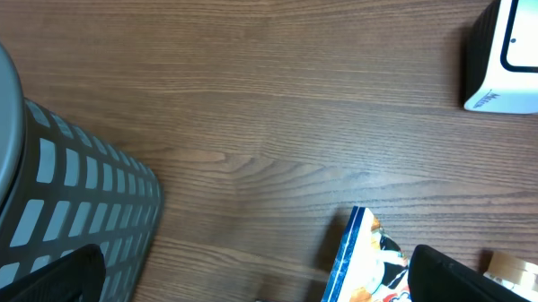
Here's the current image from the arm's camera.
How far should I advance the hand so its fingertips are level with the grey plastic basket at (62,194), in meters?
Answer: about 0.085 m
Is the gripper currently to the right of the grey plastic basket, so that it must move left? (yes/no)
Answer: yes
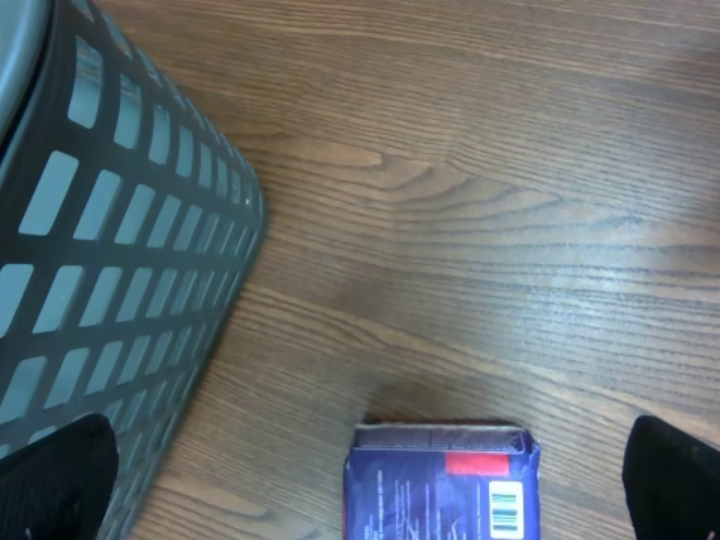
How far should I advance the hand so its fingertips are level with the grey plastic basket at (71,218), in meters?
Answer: about 0.083 m
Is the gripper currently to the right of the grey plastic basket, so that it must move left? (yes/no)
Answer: yes
